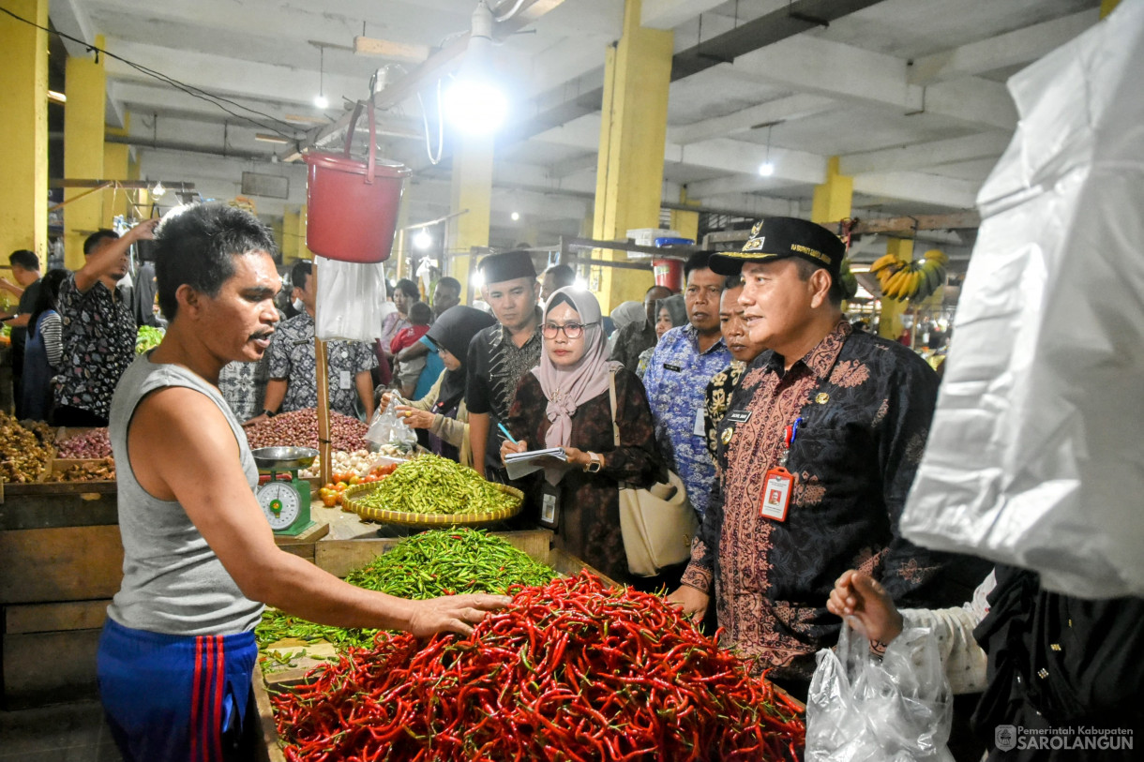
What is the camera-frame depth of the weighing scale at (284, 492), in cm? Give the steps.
Edges: (284, 445), (284, 534)
Real size parallel to the image plane ≈ 34.4 cm
Size in pixels = 534 − 445 = 89 px
Focal length ≈ 730 px
Distance = focal length × real size / size in pixels = 730 × 34.4 / 89 = 282.2 cm
